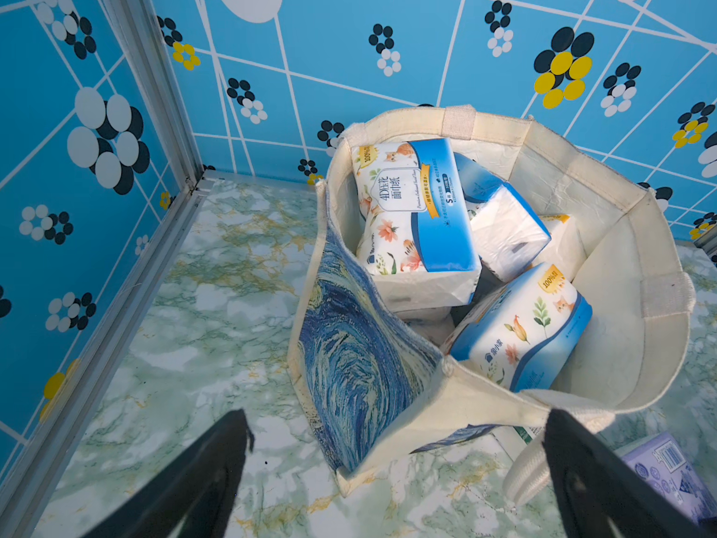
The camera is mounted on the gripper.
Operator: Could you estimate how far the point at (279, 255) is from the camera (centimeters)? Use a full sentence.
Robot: The point at (279, 255) lies at roughly 53.6 centimeters from the camera.
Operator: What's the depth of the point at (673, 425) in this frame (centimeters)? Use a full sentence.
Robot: The range from the camera to the point at (673, 425) is 44.8 centimeters.
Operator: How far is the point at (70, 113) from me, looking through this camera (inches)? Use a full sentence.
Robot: Along the camera's viewing axis, the point at (70, 113) is 16.0 inches out.
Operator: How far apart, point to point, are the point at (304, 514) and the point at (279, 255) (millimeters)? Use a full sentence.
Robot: The 3D distance between the point at (304, 514) and the point at (279, 255) comes to 328 millimeters.
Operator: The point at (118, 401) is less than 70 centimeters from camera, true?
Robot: yes
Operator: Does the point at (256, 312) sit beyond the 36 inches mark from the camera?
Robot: no
